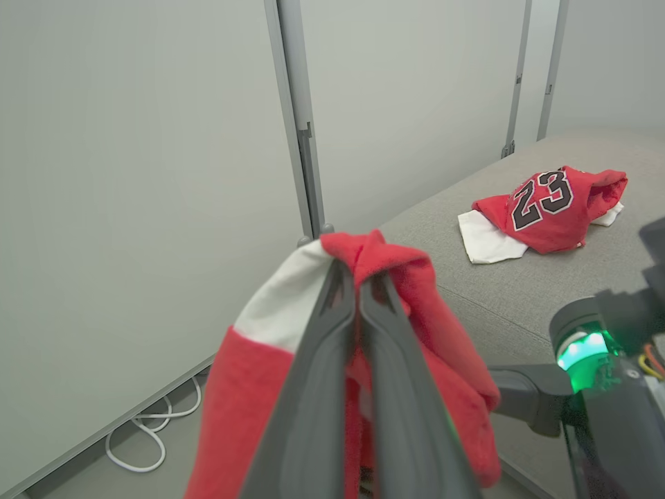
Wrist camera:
<question>If I poke the red garment at 458,369 on its right side, will it slide toward the centre of the photo?</question>
<answer>yes</answer>
<question>Which side of the red garment at 458,369 do I nudge, right or left, so it ends up closer to the middle of the image?</question>
<answer>right</answer>
